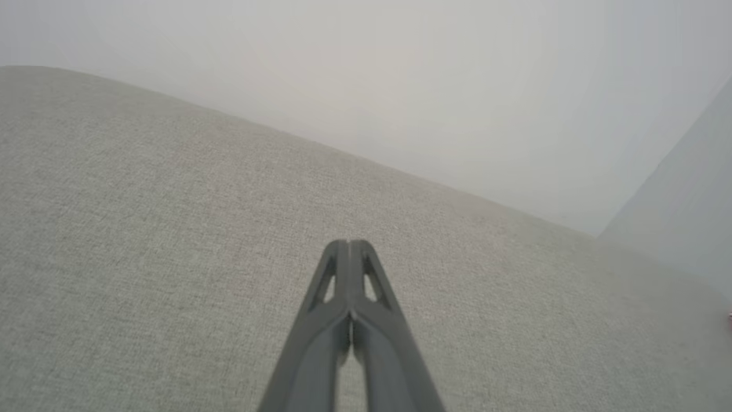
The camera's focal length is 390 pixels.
1. Using depth, how far is point (332, 4) from point (38, 289) (mm)?
494 millimeters
2. Tell me the distance between the camera and point (96, 111). Report lengths in mm.
372 millimeters
3. Say whether point (253, 114) is located less than 780 millimeters from the camera that shot this. (yes/no)
Yes
